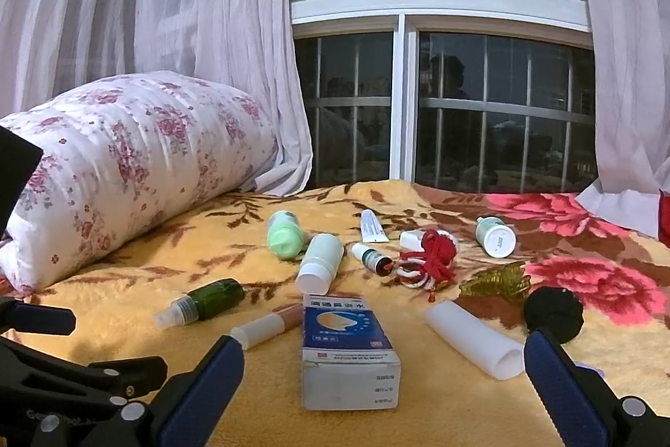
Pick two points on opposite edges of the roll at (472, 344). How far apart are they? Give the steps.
Actual span ≈ 2.8 cm
Endpoints: (465, 357), (485, 323)
Apparent span = √((485 - 465)² + (357 - 323)²) = 39 px
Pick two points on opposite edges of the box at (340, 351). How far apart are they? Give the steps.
Actual span ≈ 5.0 cm
Endpoints: (301, 351), (394, 351)
Apparent span = 394 - 301 = 93 px
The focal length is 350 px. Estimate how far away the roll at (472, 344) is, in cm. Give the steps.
Depth = focal length × actual span / apparent span = 350 × 2.8 / 39 = 25.1 cm
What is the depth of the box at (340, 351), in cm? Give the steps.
Depth = focal length × actual span / apparent span = 350 × 5.0 / 93 = 18.8 cm
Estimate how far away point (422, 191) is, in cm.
72.7
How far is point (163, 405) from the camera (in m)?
0.065
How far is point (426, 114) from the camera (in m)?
0.830
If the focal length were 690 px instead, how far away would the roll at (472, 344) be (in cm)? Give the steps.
Depth = focal length × actual span / apparent span = 690 × 2.8 / 39 = 49.5 cm
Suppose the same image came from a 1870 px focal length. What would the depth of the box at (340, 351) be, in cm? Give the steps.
Depth = focal length × actual span / apparent span = 1870 × 5.0 / 93 = 100.5 cm
